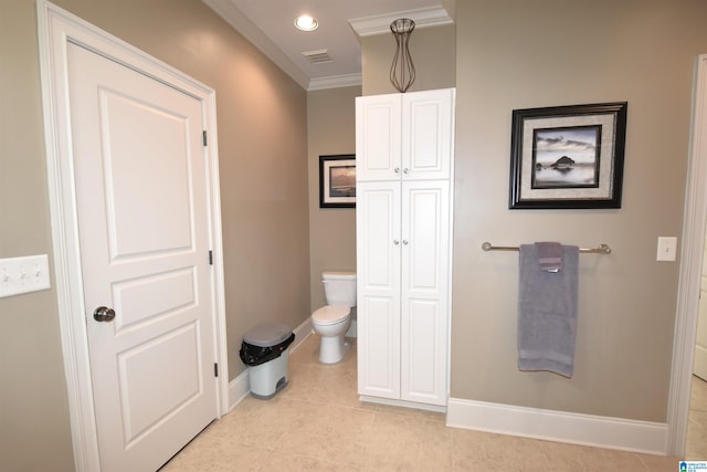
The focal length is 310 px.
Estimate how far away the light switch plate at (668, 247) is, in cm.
165.8
